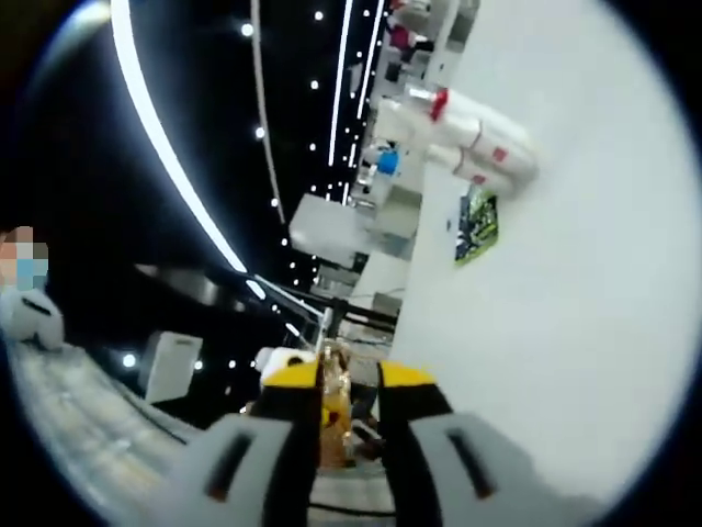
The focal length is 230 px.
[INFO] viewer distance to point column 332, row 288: 20.0 feet
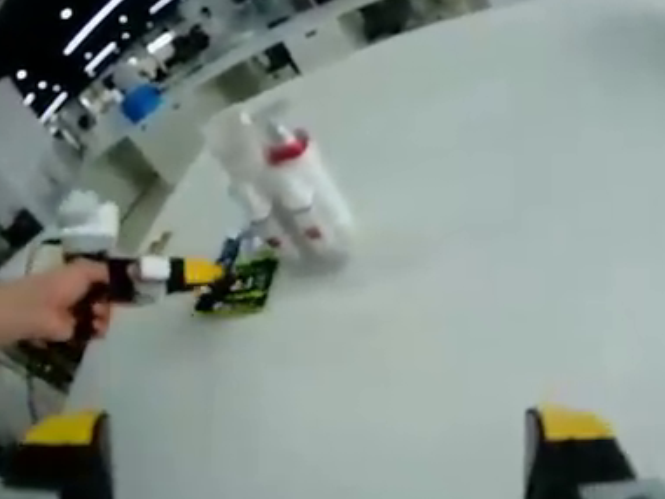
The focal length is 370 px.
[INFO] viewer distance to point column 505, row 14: 2.4 feet
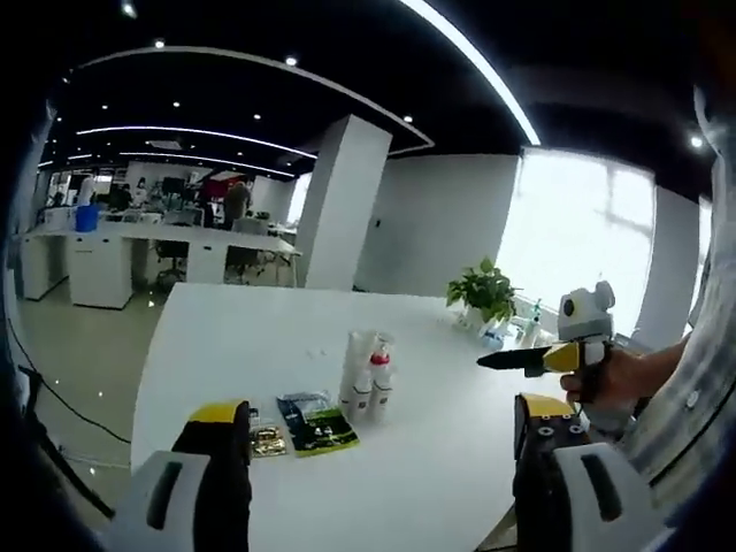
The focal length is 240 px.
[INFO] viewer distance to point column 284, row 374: 1.6 feet
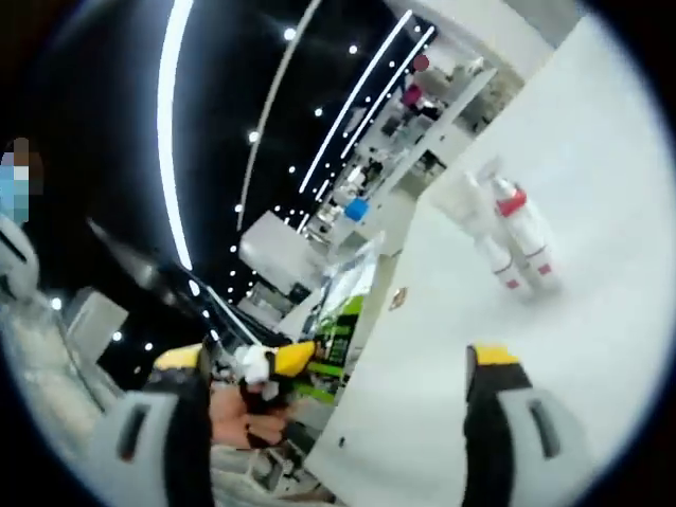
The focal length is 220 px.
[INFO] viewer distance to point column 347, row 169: 17.6 feet
